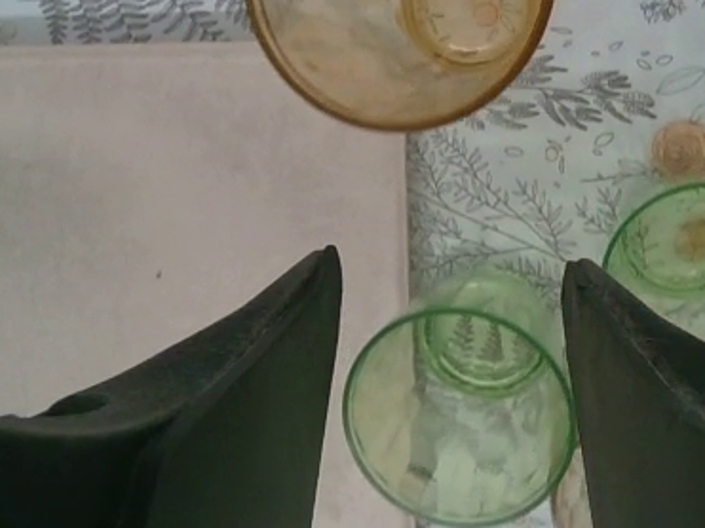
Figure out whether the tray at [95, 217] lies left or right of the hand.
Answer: left
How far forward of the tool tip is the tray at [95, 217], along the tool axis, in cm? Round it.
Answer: 14 cm
